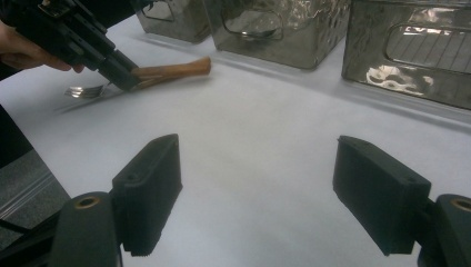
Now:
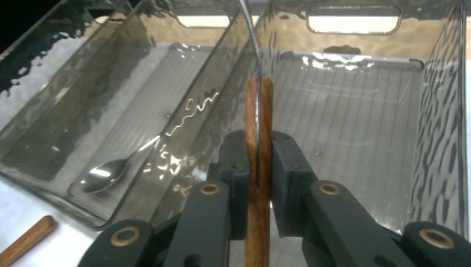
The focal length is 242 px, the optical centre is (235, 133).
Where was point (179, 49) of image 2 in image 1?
out of view
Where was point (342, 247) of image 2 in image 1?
on the gripper
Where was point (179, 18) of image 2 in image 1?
out of view
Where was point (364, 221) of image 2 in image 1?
on the gripper
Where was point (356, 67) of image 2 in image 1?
out of view
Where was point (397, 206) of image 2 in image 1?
out of view
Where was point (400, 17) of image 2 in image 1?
out of view
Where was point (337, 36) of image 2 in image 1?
out of view
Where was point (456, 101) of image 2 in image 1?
out of view
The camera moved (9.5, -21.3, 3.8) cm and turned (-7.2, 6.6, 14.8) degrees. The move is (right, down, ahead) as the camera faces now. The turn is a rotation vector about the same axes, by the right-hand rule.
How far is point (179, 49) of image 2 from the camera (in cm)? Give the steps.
Match in image 1: out of view, so can't triangulate
Depth: about 36.8 cm
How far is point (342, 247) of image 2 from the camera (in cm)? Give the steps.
Match in image 1: it moves with the camera, so can't triangulate
Depth: about 5.0 cm
